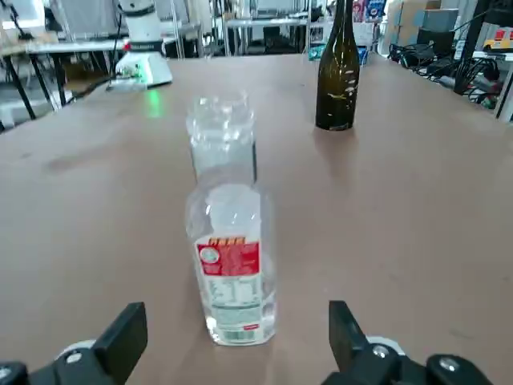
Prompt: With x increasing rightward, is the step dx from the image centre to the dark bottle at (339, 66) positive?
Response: yes

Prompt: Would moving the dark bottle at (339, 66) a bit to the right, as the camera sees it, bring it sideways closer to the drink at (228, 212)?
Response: no

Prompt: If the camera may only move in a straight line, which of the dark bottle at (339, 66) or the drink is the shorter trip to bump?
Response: the drink

